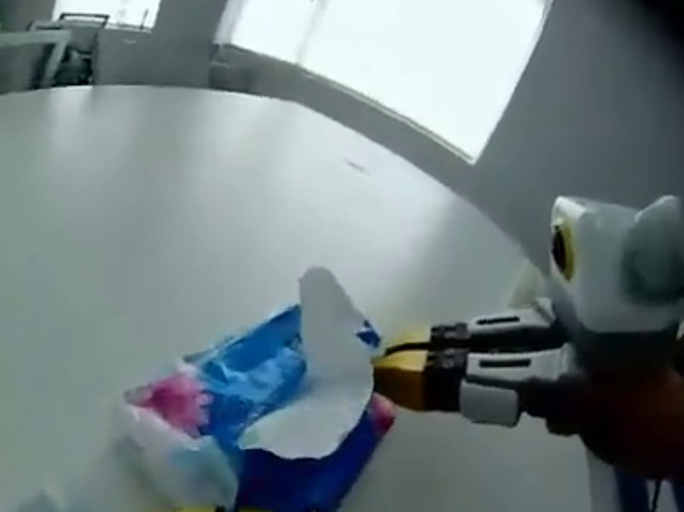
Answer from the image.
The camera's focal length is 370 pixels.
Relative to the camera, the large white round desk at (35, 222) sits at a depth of twenty-three centimetres.
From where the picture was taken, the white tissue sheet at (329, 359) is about fourteen centimetres away.
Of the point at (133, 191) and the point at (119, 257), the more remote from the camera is the point at (133, 191).
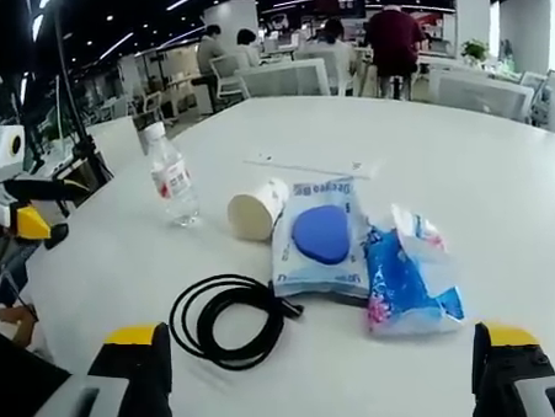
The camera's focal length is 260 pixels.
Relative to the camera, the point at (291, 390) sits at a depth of twenty centimetres.
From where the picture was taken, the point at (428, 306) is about nineteen centimetres away.
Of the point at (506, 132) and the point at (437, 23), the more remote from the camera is the point at (437, 23).
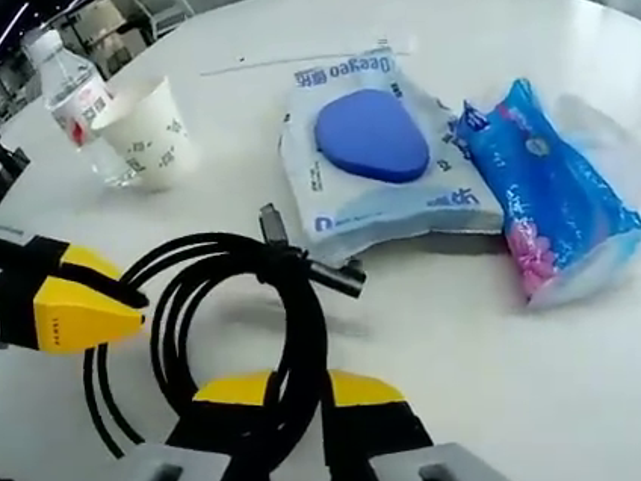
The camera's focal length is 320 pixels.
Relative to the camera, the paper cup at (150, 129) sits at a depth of twenty-one centimetres.
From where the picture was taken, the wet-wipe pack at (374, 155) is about twenty-one centimetres away.
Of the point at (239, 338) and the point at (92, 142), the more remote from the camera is the point at (92, 142).
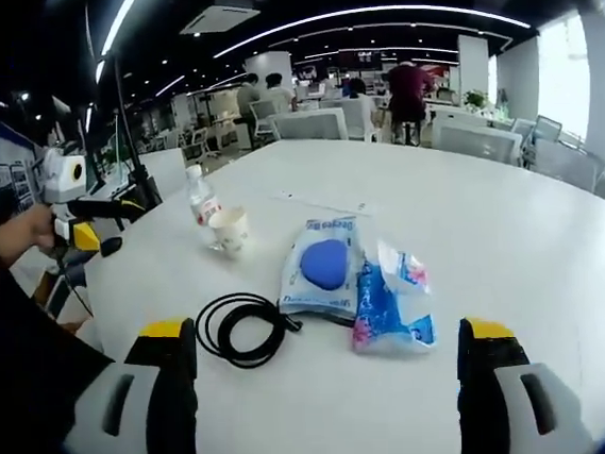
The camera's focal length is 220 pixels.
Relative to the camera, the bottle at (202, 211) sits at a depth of forty-one centimetres.
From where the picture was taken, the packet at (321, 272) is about thirty-five centimetres away.
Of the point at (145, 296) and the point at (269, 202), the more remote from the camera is the point at (269, 202).
